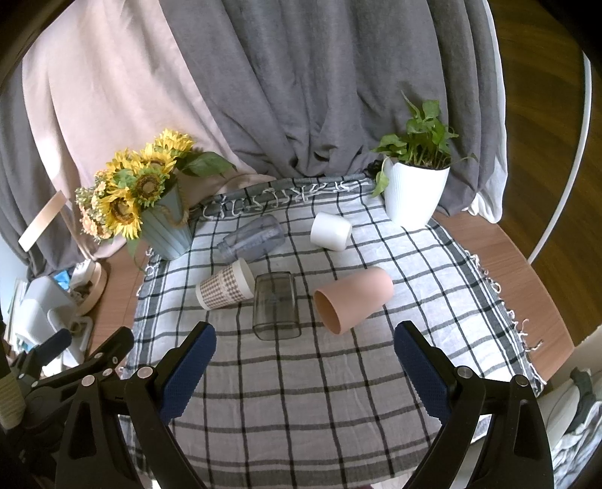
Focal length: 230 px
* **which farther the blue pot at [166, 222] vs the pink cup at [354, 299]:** blue pot
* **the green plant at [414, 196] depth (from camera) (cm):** 40
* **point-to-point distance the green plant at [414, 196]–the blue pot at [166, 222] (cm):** 50
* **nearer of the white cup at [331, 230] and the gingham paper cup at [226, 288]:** gingham paper cup
